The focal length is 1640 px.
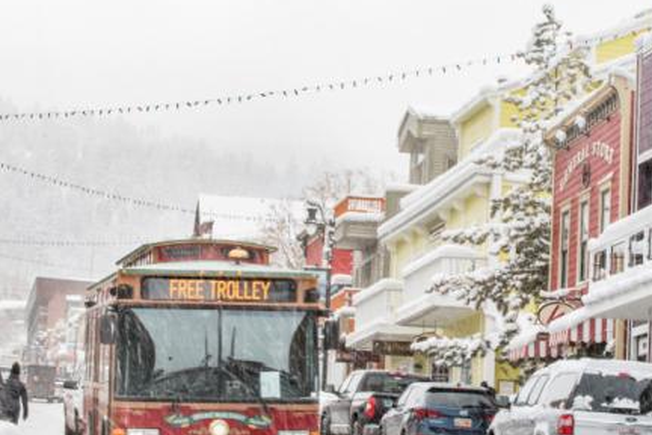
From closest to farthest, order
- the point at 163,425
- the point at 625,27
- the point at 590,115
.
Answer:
the point at 163,425 → the point at 590,115 → the point at 625,27

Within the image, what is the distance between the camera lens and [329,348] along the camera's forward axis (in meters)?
19.2

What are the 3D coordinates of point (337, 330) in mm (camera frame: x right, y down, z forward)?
(131, 1302, 18943)

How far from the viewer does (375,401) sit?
109 ft

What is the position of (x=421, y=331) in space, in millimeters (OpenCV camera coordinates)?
(3090, 3674, 52677)

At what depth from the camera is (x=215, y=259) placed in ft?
70.8

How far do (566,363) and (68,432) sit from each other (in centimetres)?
1204

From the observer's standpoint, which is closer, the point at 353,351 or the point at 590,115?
the point at 590,115

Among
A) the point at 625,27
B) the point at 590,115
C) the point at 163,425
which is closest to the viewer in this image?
the point at 163,425

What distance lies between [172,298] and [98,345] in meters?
3.35

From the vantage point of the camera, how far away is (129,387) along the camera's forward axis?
18.7 metres

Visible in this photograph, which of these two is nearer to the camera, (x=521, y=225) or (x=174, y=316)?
(x=174, y=316)

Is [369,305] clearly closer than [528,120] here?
No

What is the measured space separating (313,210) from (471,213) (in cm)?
458

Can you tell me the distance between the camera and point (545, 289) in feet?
128

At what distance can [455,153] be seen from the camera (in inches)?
2252

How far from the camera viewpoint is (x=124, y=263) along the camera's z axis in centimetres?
2412

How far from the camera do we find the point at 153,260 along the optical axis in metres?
21.2

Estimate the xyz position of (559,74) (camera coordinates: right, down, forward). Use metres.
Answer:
(5.52, -3.37, 38.62)

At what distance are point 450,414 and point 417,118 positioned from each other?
2898 cm

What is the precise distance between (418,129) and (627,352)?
25704 mm

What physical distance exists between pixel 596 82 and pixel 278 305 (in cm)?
2222

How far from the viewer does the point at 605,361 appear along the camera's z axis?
21.1 meters
